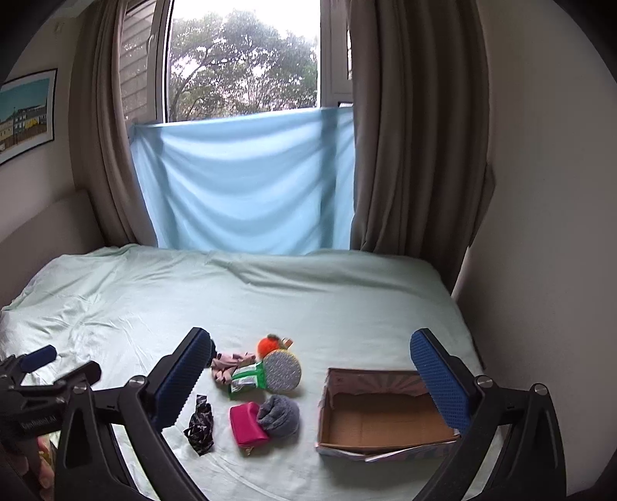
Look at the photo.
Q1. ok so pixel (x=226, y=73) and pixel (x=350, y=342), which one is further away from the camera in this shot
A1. pixel (x=226, y=73)

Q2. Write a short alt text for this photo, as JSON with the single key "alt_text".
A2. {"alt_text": "Robot grippers over a pale sheet with a small pile of mixed items and a box, in front of a curtained window"}

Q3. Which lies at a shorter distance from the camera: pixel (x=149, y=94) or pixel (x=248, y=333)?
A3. pixel (x=248, y=333)

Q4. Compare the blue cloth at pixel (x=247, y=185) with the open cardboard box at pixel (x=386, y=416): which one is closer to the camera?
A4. the open cardboard box

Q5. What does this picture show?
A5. Black gripper arms with blue pads reach over a surface covered in a pale sheet, where a small group of colourful items sits beside a box, with a window and curtains behind.

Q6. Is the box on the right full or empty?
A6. It looks empty

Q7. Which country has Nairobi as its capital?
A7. Nairobi is the capital of Kenya.

